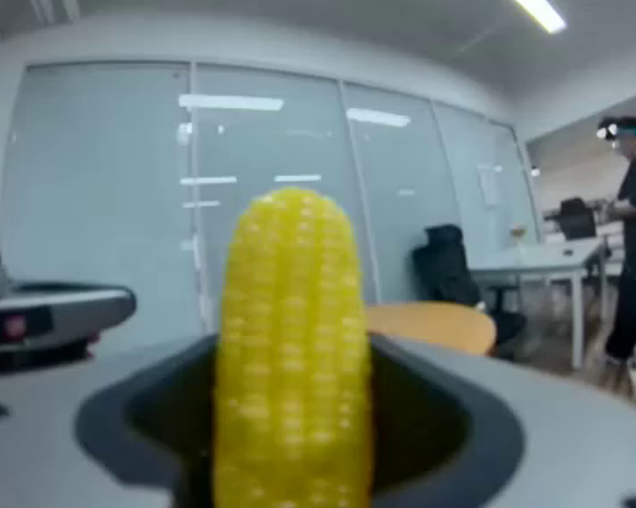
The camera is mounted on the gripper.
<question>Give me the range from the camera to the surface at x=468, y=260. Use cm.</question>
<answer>238.1 cm.</answer>
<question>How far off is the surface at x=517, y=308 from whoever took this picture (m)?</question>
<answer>2.707 m.</answer>
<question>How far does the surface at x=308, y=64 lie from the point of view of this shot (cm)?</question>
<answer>168.8 cm.</answer>
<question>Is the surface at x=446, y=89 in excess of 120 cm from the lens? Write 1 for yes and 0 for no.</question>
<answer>1</answer>
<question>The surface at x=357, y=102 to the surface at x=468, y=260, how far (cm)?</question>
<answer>172.8 cm.</answer>
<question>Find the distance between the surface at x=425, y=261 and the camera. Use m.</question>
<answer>1.945 m.</answer>
